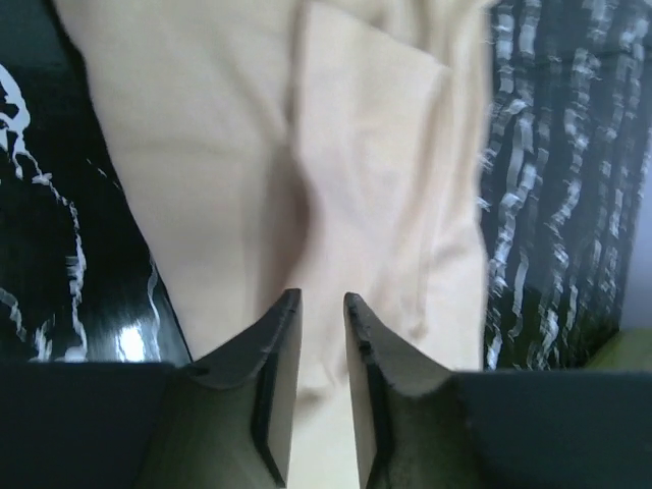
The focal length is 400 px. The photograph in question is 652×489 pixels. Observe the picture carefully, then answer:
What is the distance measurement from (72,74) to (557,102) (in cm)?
36.4

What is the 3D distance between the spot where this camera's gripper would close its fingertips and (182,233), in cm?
6.4

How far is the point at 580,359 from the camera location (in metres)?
0.514

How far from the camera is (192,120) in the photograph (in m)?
0.154

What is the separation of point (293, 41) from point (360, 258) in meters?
0.108

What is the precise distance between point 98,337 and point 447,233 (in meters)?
0.205

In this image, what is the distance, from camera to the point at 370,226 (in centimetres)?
21.5

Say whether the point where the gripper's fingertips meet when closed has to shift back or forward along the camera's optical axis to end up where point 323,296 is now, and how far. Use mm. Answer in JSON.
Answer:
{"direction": "forward", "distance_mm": 50}

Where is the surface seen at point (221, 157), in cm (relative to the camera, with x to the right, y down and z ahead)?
(-4.4, -3.8, 16.4)

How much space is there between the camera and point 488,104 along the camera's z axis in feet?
0.916

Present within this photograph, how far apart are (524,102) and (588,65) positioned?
12.3 cm

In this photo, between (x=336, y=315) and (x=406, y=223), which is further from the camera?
(x=406, y=223)

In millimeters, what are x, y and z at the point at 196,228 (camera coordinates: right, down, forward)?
(-54, -8, 164)

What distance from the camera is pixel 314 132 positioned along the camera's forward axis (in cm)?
18.7

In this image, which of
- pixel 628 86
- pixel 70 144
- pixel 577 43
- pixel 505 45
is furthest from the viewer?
pixel 628 86

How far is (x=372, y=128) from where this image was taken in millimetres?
207

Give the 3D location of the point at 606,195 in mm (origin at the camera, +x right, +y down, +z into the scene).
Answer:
(328, -62, 462)

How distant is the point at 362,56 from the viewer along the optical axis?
0.200 m

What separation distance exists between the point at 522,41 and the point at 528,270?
0.640 feet

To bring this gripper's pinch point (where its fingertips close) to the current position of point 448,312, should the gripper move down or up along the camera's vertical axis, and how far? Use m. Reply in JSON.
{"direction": "down", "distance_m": 0.027}

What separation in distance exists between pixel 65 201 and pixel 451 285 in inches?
9.26

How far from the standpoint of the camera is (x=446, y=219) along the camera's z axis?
25.7cm

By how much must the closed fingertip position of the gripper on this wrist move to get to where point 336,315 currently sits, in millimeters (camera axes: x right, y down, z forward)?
(7, 15, 56)

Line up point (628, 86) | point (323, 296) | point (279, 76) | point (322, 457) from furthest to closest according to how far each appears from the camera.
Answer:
1. point (628, 86)
2. point (322, 457)
3. point (323, 296)
4. point (279, 76)

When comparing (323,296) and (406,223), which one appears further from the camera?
(406,223)

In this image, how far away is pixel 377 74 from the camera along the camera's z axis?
0.684ft
